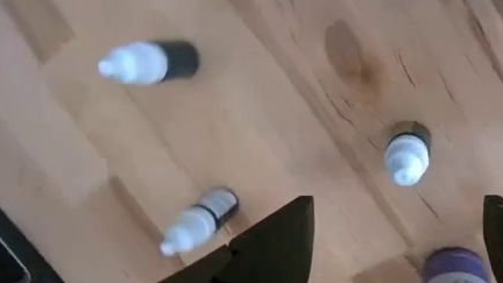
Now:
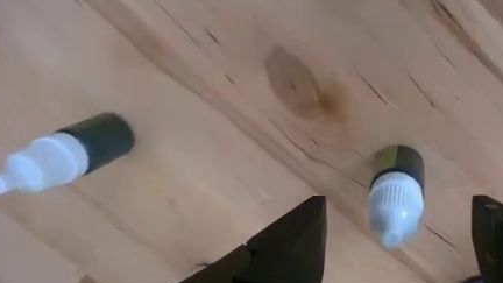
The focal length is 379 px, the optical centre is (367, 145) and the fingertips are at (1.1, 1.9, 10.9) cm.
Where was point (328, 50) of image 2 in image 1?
[380, 34]
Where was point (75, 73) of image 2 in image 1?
[166, 0]
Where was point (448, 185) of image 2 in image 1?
[446, 164]
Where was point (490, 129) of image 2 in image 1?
[490, 126]
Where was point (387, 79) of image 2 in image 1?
[419, 67]
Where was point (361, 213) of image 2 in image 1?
[369, 171]
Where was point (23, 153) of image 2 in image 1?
[127, 50]
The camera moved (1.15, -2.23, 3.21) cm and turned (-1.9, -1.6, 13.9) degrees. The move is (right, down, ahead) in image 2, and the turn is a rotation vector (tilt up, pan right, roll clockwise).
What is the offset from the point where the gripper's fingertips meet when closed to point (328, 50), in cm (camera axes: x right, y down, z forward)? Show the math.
Same point in image 1: (380, 34)
Lens distortion: small
Without the rotation = (380, 34) rotated by (1.9, 1.6, -13.9) degrees = (362, 19)
Parallax in x = 362 - 328 = 34 px
Pixels from centre = 362 - 367 = -5 px
Depth = (focal length * move right - pixels from centre * move ahead) / parallax = (379 * 1.15 - (-5) * 3.21) / 34 = (435.85 - (-16.05)) / 34 = 451.9 / 34 = 13.3 cm
Right of the camera = (x - centre x) * depth / focal length = (328 - 367) * 13.3 / 379 = -1.4 cm
Down from the camera = (y - centre y) * depth / focal length = (50 - 145) * 13.3 / 379 = -3.3 cm
From the fingertips = (right, down, depth) - fingertips = (-1.4, -3.3, 13.3) - (1.1, 1.9, 10.9) = (-2.5, -5.2, 2.4) cm
Between the fingers? no
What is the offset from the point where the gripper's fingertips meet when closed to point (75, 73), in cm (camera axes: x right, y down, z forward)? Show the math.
Same point in image 1: (166, 0)
Lens distortion: small
Without the rotation = (166, 0) rotated by (1.9, 1.6, -13.9) degrees = (147, 39)
Parallax in x = 147 - 75 = 72 px
Pixels from centre = 147 - 367 = -220 px
Depth = (focal length * move right - pixels from centre * move ahead) / parallax = (379 * 1.15 - (-220) * 3.21) / 72 = (435.85 - (-706.2)) / 72 = 1142.05 / 72 = 15.9 cm
Right of the camera ≈ -12.5 cm
Down from the camera ≈ -3.0 cm
From the fingertips = (right, down, depth) - fingertips = (-12.5, -3.0, 15.9) - (1.1, 1.9, 10.9) = (-13.6, -4.9, 5.0) cm
Between the fingers? no
